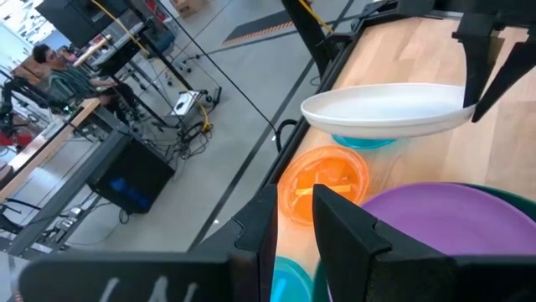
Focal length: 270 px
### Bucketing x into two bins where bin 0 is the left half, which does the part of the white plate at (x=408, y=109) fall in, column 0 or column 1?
column 1

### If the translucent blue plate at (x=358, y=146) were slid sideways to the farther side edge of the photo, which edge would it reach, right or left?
left

